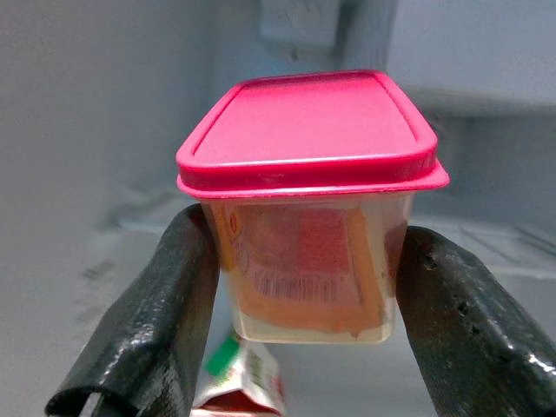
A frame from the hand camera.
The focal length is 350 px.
- sensor-to-point [453, 300] distance (centimeters): 6.7
- point [534, 96] depth value (centimeters): 20.9
- camera-to-point [491, 55] distance (centimeters): 20.5
